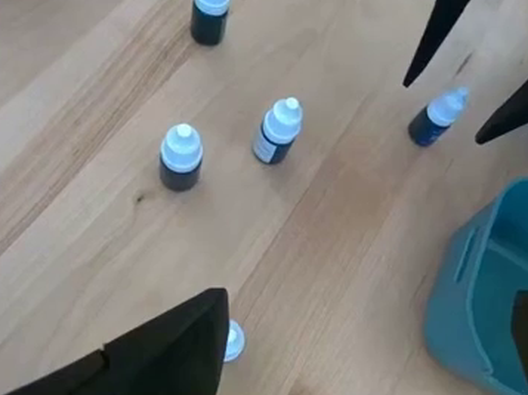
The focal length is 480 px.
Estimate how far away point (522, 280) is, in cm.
29.3
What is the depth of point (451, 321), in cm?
22.2
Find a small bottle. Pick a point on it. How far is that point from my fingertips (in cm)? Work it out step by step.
Where the fingertips would meet: pixel (376, 311), depth ≈ 10.9 cm
Small bottle: pixel (440, 114), depth ≈ 27.3 cm
Ahead = object depth - fingertip depth = 27.3 - 10.9 = 16.4 cm
Right of the fingertips ≈ 5.2 cm
Down from the fingertips ≈ -8.4 cm
Straight-line distance = √(ahead² + right² + down²) = √(16.4² + 5.2² + (-8.4)²) = 19.1 cm
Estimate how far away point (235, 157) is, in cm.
25.7
